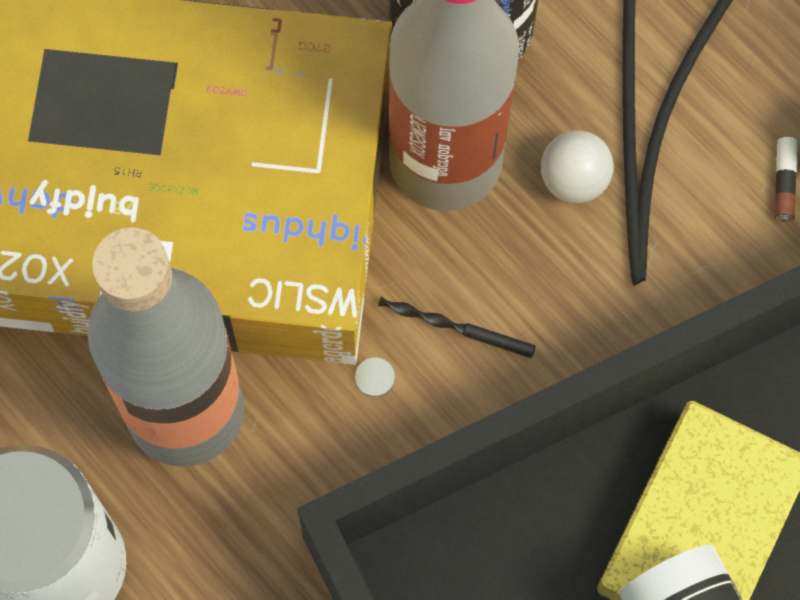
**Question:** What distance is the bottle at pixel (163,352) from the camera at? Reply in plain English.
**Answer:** Roughly 85.6cm.

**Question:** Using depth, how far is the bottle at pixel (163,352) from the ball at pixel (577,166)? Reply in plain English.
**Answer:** Approximately 27.0cm.

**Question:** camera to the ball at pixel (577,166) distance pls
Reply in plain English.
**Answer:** Approximately 102.3cm.

